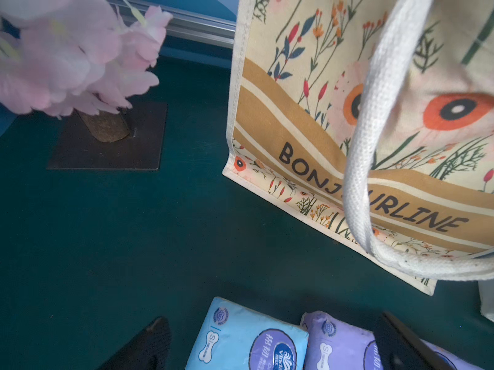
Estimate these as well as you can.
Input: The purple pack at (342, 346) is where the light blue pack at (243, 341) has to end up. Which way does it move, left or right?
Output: right
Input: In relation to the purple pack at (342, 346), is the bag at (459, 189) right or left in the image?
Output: right
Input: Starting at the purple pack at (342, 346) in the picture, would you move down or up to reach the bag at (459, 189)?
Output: up
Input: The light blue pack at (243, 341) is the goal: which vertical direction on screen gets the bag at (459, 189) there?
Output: down
